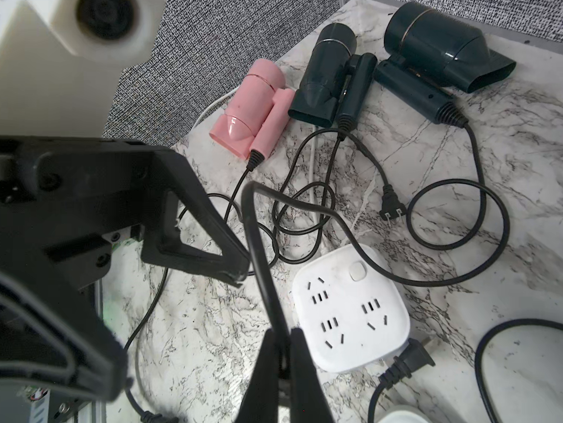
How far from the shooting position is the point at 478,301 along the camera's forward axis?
224 mm

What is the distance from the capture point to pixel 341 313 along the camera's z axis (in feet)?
0.78

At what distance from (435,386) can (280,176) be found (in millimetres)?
289

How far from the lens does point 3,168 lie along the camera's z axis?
89 mm

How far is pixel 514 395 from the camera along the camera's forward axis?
0.629 ft

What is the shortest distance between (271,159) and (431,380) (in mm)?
325

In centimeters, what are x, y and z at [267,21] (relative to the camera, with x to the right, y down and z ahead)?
(-3.0, -40.0, 55.1)

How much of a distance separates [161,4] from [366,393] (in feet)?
0.95

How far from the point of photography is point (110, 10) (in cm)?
7.6

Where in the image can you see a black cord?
[261, 265]

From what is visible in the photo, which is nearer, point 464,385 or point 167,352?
point 464,385

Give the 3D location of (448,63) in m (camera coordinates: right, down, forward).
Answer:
(0.204, -0.168, 0.292)

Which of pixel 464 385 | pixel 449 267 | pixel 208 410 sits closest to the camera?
pixel 464 385

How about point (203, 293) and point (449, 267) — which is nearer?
point (449, 267)

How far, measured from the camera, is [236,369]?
285mm

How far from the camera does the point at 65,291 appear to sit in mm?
75

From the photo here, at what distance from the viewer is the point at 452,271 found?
24.2 cm

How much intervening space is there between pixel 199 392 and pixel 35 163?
0.956 ft
